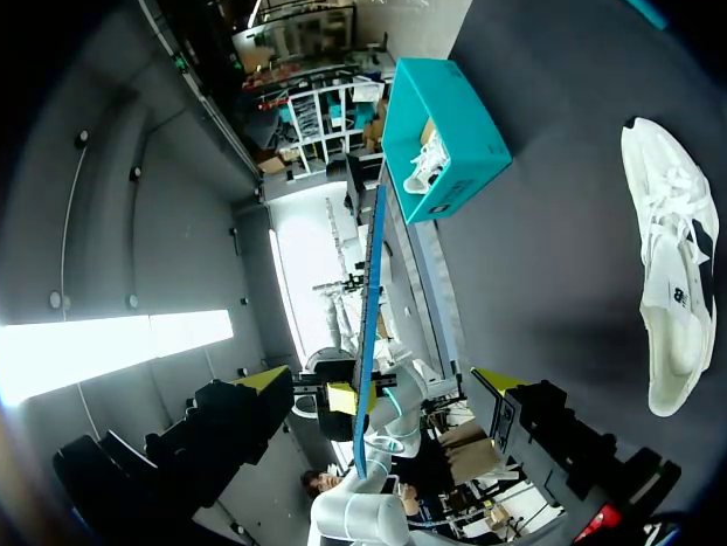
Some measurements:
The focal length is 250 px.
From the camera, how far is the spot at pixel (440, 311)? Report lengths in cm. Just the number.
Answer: 122.2
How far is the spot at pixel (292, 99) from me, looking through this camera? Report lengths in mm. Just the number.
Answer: 2545
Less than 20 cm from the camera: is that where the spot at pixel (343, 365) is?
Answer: No.
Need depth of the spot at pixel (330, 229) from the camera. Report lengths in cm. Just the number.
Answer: 491.2
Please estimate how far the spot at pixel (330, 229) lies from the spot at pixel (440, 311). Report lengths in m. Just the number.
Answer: 3.991
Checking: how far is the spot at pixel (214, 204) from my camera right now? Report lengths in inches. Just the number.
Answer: 157.5
